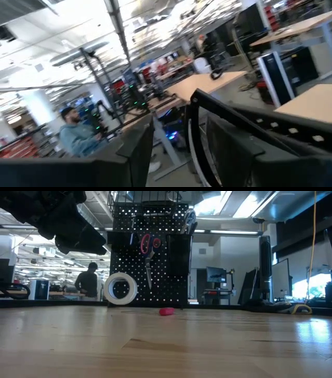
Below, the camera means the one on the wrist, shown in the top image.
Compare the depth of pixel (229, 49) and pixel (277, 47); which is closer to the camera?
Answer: Pixel (277, 47).
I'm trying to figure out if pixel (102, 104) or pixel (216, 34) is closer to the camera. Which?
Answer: Pixel (102, 104).
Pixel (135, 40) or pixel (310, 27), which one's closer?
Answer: Pixel (310, 27).
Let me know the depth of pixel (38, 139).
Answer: 372 cm.
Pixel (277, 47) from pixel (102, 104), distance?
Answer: 332 cm.
